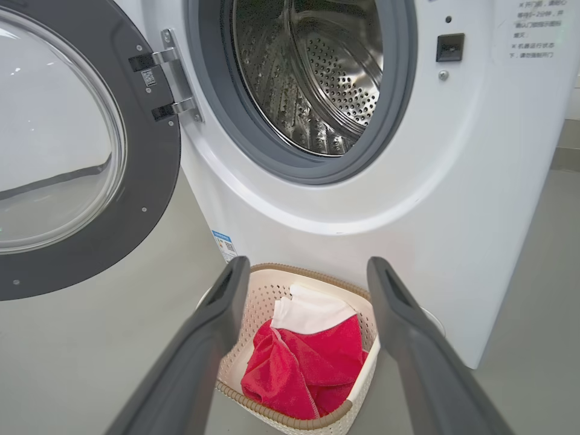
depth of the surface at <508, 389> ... 44 cm
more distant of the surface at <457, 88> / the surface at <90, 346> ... the surface at <90, 346>
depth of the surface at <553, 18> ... 21 cm
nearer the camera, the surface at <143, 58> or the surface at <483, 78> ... the surface at <483, 78>
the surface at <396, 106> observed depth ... 33 cm
